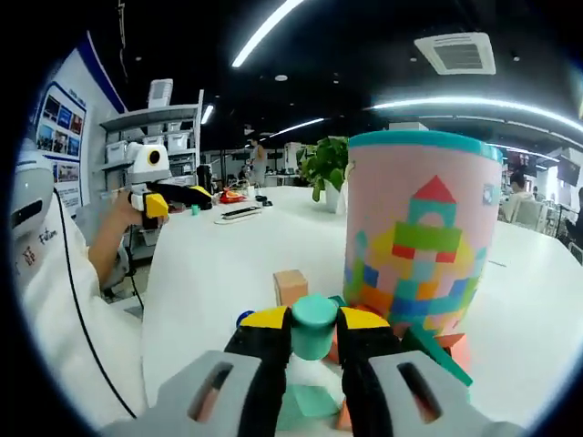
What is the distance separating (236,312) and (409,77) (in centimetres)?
373.1

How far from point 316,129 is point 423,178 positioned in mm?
6359

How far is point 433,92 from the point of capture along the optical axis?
95.53 inches

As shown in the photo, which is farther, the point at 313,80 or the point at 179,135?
the point at 313,80

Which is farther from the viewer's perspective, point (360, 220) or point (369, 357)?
point (360, 220)

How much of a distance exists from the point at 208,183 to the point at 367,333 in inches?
38.18

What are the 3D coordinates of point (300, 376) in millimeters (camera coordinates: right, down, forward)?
(-6, 138, 130)

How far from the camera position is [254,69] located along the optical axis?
2372mm

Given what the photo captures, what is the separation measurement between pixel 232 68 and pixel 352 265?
139.12 inches

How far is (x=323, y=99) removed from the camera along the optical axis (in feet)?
12.30

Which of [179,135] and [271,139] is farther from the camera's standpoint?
[271,139]

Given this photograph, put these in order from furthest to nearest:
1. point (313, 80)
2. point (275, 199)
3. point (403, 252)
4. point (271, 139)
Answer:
point (271, 139) > point (313, 80) > point (275, 199) > point (403, 252)

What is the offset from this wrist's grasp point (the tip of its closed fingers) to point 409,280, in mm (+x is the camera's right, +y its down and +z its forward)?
(80, -3, 21)

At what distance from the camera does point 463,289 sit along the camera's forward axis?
13.4cm

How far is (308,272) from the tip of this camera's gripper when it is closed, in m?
0.19

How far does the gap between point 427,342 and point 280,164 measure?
22.410 ft

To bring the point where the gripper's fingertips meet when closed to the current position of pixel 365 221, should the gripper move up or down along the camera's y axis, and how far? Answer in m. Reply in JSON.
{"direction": "up", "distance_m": 0.056}

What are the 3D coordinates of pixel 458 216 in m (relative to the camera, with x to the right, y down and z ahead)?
(0.121, -0.005, 0.118)

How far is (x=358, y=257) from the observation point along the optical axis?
19.7 cm

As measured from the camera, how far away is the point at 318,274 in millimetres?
312

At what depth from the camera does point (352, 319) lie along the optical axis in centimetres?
9.2

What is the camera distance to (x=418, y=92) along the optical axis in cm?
263.8

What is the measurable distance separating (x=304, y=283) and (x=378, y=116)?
5561 mm

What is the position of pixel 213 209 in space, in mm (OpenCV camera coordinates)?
(-454, -60, 848)

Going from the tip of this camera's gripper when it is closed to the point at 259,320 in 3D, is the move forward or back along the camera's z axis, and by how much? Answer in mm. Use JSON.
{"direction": "back", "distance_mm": 43}

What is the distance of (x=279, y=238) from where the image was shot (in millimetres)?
480

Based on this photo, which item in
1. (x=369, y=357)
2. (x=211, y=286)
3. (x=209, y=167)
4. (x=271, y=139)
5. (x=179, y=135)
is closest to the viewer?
(x=369, y=357)
